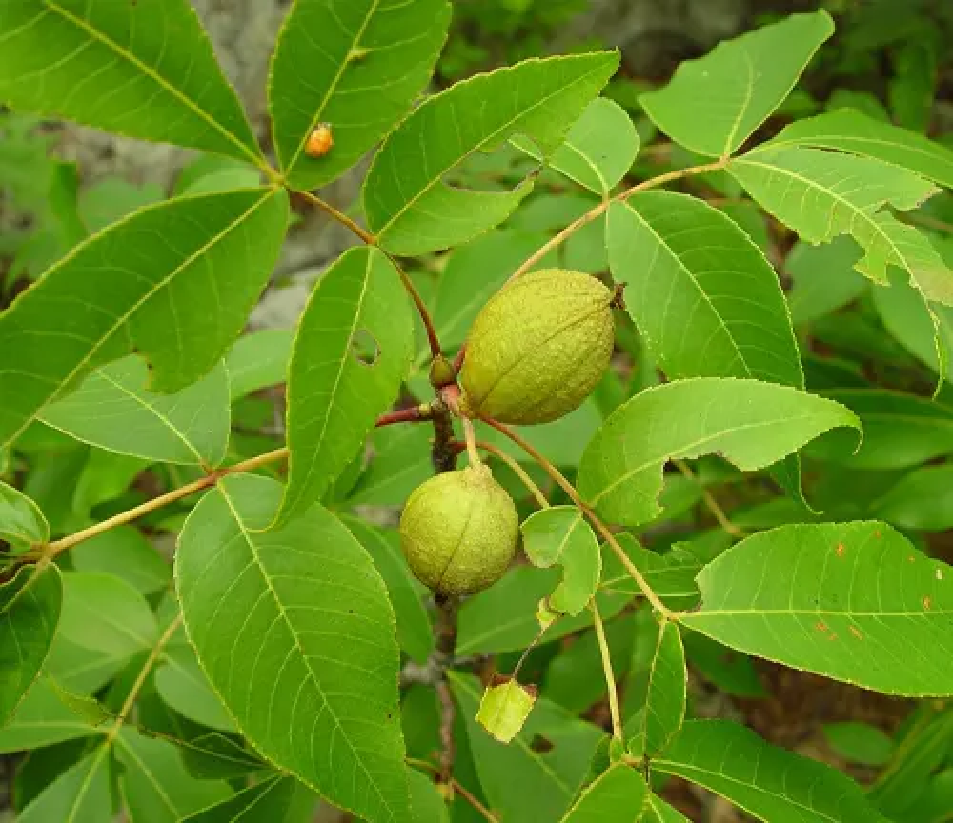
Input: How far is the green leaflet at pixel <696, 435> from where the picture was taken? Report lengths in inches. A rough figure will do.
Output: 12in
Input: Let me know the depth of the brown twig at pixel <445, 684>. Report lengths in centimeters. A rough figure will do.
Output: 41cm
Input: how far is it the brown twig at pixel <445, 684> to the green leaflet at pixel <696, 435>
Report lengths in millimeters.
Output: 133mm
